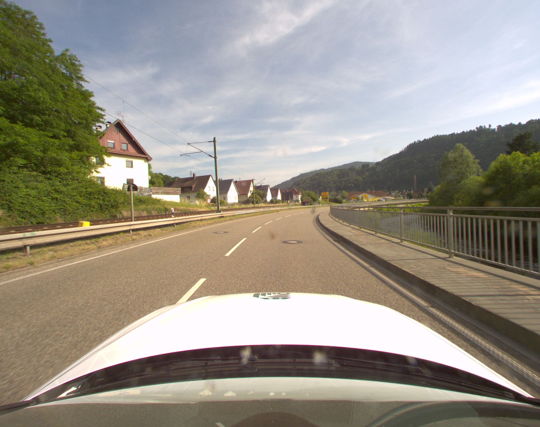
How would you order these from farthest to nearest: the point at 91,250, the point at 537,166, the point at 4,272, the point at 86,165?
the point at 537,166, the point at 86,165, the point at 91,250, the point at 4,272

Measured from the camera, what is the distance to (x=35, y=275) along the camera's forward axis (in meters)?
4.91

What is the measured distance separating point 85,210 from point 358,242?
18.3m

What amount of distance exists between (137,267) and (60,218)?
1270 cm

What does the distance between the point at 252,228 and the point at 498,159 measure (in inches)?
1571

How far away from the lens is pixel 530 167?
27.5m

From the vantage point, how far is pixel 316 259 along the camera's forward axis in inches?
253

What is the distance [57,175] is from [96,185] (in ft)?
7.98

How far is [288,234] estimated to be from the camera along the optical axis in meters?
12.2

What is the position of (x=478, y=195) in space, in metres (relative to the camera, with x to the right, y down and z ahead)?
(28.06, -2.34, 30.77)

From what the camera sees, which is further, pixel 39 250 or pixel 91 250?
pixel 91 250

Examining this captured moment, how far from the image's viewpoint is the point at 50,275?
4.83 metres

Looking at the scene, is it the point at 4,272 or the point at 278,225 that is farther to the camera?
the point at 278,225

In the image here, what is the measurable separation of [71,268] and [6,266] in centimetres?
121

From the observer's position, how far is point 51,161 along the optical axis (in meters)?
15.3

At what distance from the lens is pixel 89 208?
649 inches

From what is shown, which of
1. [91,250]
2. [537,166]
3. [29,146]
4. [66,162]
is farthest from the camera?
[537,166]

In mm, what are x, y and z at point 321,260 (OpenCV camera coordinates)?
(1440, 1282, 6378)

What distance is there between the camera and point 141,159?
35.3m

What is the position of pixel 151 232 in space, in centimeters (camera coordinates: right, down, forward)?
(-581, 90, 1116)

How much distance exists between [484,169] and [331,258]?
51388 mm

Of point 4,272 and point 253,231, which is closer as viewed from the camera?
point 4,272

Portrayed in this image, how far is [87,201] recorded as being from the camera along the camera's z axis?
54.5 feet
